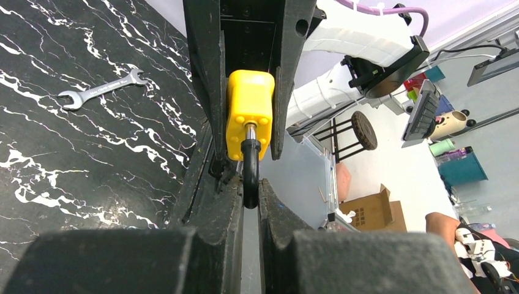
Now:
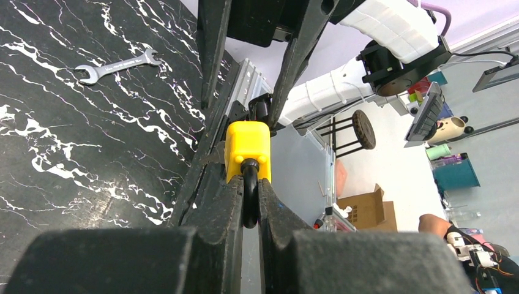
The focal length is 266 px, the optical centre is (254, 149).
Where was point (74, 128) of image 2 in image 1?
[59, 155]
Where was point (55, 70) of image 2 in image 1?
[37, 98]
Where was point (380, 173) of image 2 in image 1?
[385, 172]
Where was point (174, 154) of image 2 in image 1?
[164, 173]
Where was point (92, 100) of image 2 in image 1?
[76, 125]
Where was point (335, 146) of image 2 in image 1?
[337, 149]
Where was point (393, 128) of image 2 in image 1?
[394, 127]
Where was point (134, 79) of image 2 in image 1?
[121, 100]
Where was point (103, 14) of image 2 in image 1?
[85, 38]
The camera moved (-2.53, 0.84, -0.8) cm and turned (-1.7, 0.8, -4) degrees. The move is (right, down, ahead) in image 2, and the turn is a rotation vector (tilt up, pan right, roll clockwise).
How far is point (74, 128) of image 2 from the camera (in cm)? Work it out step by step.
Same point in image 1: (59, 155)
Lens distortion: small
Corrected for the turn = (59, 155) rotated by (1.7, -0.8, 4) degrees = (53, 133)
Disparity in x = 53 − 74 = -21 px
Pixels from centre = 53 − 254 = -201 px
Depth = (focal length × move right − pixels from centre × move ahead) ÷ disparity = (266 × (-2.53) − (-201) × (-0.8)) ÷ (-21) = (-672.98 − 160.8) ÷ (-21) = -833.78 ÷ (-21) = 39.7 cm
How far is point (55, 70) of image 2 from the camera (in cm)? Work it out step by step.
Same point in image 1: (37, 98)
Lens distortion: small
Corrected for the turn = (37, 98) rotated by (1.7, -0.8, 4) degrees = (34, 74)
Disparity in x = 34 − 55 = -21 px
Pixels from centre = 34 − 254 = -220 px
Depth = (focal length × move right − pixels from centre × move ahead) ÷ disparity = (266 × (-2.53) − (-220) × (-0.8)) ÷ (-21) = (-672.98 − 176) ÷ (-21) = -848.98 ÷ (-21) = 40.4 cm
